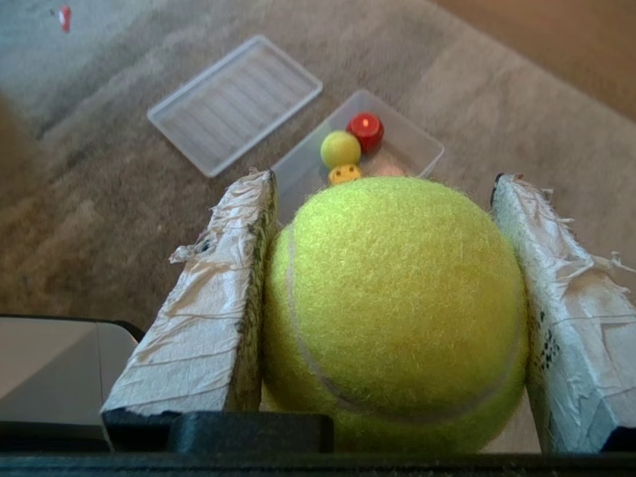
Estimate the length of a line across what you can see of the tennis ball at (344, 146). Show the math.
Physical size ≈ 6.4 cm
Opposite edges: (320, 152), (359, 144)
Apparent size = √((359 − 320)² + (152 − 144)²) = 40 px
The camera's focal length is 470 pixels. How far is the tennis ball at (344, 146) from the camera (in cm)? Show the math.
Distance = focal length × physical size / apparent size = 470 × 6.4 / 40 = 75.2 cm
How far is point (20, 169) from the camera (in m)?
0.795
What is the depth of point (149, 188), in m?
0.784
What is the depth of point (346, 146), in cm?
75.6
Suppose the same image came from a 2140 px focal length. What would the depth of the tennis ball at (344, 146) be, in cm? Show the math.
Distance = focal length × physical size / apparent size = 2140 × 6.4 / 40 = 342.4 cm
